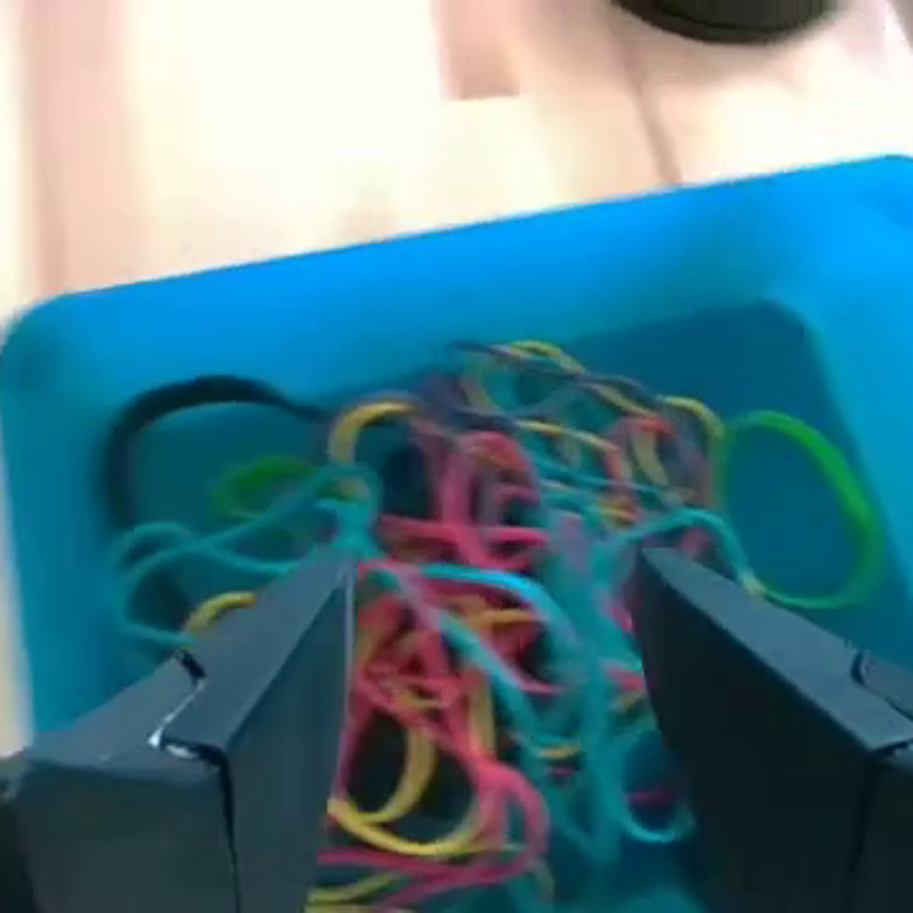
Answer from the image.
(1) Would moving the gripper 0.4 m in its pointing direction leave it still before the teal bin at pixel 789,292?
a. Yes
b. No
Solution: b
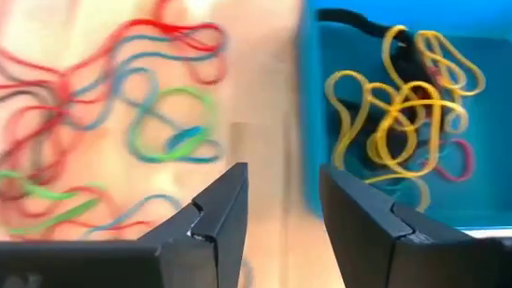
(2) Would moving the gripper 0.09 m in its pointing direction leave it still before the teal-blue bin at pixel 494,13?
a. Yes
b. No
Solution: a
